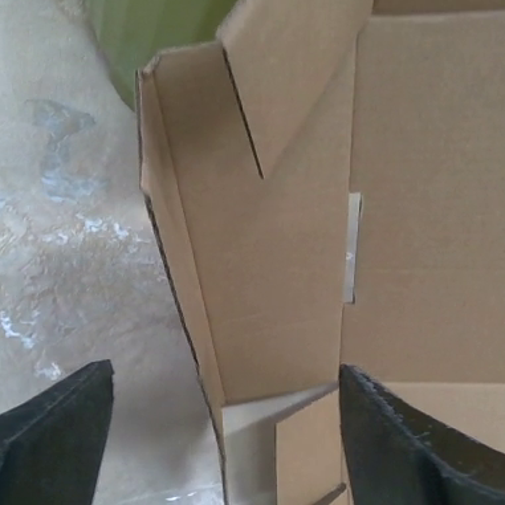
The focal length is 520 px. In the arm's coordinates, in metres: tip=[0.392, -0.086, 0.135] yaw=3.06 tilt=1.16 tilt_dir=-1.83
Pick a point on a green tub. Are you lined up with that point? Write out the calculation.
Green tub: at (145, 9)
Going straight down, the gripper lands at: (144, 401)
Gap right in the picture ≈ -0.025 m
Gap up in the picture ≈ 0.148 m
Picture right, in the arm's axes = (cos(yaw), sin(yaw)) = (cos(3.06), sin(3.06)) = (-0.997, 0.082)
Picture up, in the arm's axes = (-sin(yaw), cos(yaw)) = (-0.082, -0.997)
Move = gap right × picture right + gap up × picture up = -0.025 × (-0.997, 0.082) + 0.148 × (-0.082, -0.997) = (0.013, -0.150) m
New position = tip + move = (0.392, -0.086) + (0.013, -0.150) = (0.405, -0.236) m
Length of the move = √(0.013² + (-0.150)²) = 0.151 m
Lined up (within 0.02 m)? 0.151 ≥ 0.02, so no
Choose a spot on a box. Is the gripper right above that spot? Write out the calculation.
Box: at (404, 171)
Going straight down, the gripper lands at: (144, 401)
Gap right in the picture ≈ 0.062 m
Gap up in the picture ≈ 0.071 m
Picture right, in the arm's axes = (cos(yaw), sin(yaw)) = (cos(3.06), sin(3.06)) = (-0.997, 0.082)
Picture up, in the arm's axes = (-sin(yaw), cos(yaw)) = (-0.082, -0.997)
Move = gap right × picture right + gap up × picture up = 0.062 × (-0.997, 0.082) + 0.071 × (-0.082, -0.997) = (-0.068, -0.066) m
New position = tip + move = (0.392, -0.086) + (-0.068, -0.066) = (0.324, -0.152) m
Length of the move = √((-0.068)² + (-0.066)²) = 0.095 m
Lined up (within 0.02 m)? 0.095 ≥ 0.02, so no
